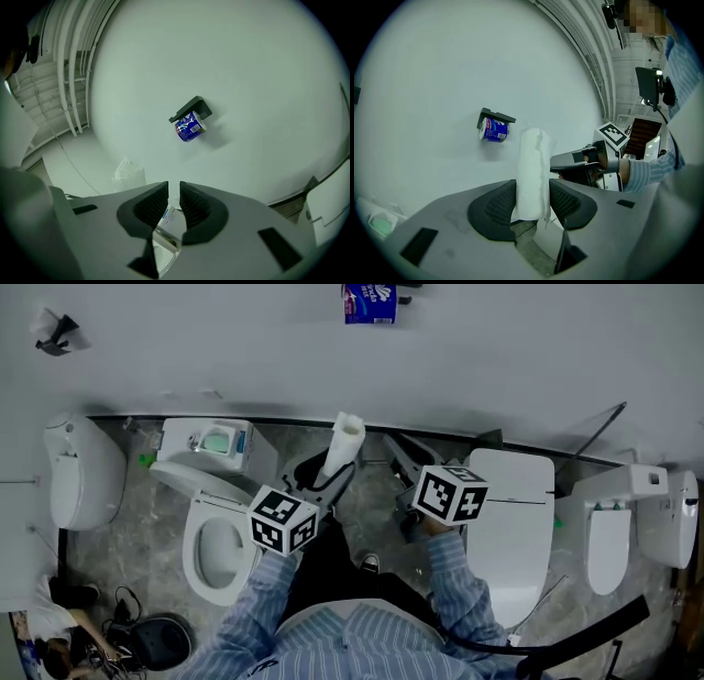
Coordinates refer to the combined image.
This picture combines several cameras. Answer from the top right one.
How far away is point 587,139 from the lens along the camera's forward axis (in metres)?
1.538

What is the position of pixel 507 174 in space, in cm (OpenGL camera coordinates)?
(-15.7, -24.6, -54.2)

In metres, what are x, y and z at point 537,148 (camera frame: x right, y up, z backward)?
(0.008, -0.011, -0.098)

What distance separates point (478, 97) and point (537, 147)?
1.422 feet

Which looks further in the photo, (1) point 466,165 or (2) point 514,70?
(2) point 514,70

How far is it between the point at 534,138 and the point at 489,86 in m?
0.449

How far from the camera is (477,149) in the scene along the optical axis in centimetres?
40.0

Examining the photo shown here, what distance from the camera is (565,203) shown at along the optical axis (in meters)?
0.060

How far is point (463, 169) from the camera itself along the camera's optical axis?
1.201 feet

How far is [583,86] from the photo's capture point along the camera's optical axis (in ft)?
3.518

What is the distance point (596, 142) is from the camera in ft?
0.446

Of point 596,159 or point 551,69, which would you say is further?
point 551,69

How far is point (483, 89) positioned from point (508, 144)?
1.155 feet

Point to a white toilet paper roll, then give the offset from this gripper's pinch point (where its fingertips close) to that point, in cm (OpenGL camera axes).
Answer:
(533, 175), offset (-0.4, 1.2, 2.0)

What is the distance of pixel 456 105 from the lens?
0.296 metres

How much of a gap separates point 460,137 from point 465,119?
0.295 ft

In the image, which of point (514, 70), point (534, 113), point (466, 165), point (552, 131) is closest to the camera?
point (466, 165)

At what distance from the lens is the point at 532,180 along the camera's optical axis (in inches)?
3.48
